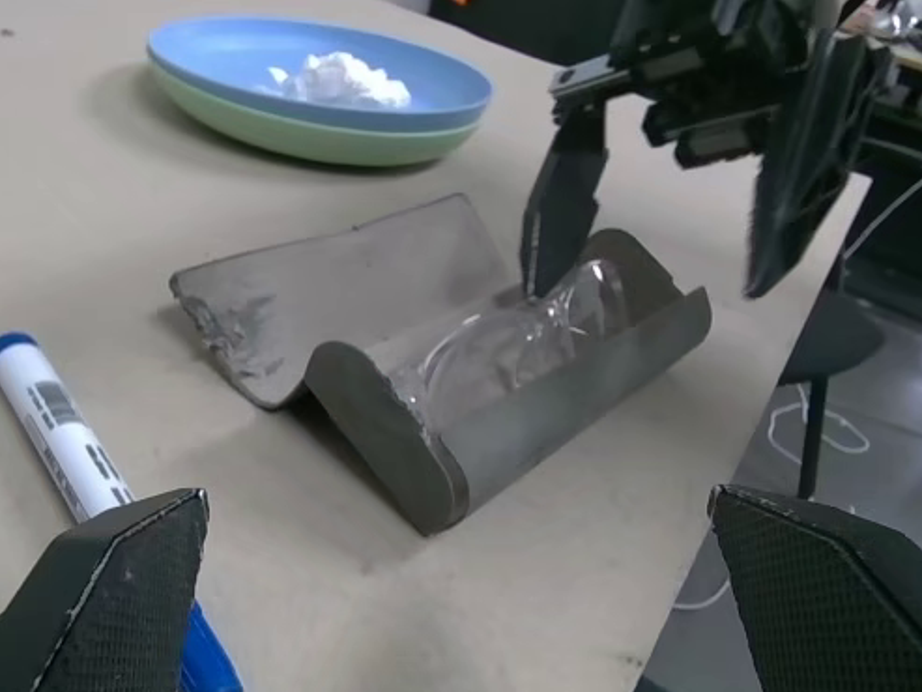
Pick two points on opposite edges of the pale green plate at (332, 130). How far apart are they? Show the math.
Real size ≈ 12.1 cm
Edge pixels: (174, 101), (448, 152)
Size in pixels = sqrt((448 - 174)^2 + (152 - 101)^2) = 279 px
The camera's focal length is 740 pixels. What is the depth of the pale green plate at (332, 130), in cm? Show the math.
Distance from the camera = focal length * real size / size in pixels = 740 * 12.1 / 279 = 32.1 cm
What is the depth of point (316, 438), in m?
0.18
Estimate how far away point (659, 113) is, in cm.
21.1
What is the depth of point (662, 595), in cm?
16.1
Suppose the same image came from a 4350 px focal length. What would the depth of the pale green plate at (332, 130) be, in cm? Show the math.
Distance from the camera = focal length * real size / size in pixels = 4350 * 12.1 / 279 = 188.7 cm
